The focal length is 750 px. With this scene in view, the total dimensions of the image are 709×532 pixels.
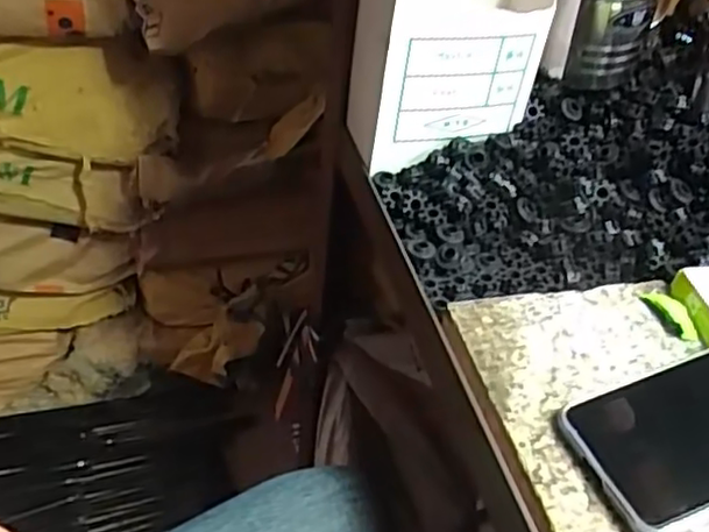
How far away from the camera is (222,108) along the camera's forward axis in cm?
105.2

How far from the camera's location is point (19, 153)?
1027 mm

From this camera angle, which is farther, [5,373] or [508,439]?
[5,373]

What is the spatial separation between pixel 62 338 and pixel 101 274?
0.17m

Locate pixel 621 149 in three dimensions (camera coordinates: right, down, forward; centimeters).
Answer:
(18.9, -8.3, 53.2)

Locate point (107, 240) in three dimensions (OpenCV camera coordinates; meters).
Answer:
(-0.400, -0.042, 1.214)

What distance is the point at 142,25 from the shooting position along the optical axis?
85.9cm

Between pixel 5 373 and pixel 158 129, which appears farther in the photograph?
pixel 5 373

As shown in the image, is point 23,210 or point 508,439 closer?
point 508,439

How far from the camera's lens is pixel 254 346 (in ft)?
4.05

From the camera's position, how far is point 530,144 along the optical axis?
1.773 feet

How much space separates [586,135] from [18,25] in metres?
0.69

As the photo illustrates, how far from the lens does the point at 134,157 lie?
1.02 meters

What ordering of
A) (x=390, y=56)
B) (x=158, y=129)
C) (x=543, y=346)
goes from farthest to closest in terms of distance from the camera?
(x=158, y=129)
(x=390, y=56)
(x=543, y=346)

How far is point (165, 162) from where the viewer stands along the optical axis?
3.322 feet

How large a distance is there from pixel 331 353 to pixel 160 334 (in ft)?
1.97

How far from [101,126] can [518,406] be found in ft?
2.65

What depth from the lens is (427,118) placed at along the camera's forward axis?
527mm

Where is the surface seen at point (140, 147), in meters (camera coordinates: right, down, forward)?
(-0.293, -0.162, 1.021)

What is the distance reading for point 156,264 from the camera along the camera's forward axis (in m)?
1.24

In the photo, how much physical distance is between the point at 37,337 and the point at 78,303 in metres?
0.10

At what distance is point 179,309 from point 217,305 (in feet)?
0.21

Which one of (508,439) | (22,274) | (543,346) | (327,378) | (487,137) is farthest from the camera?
(22,274)
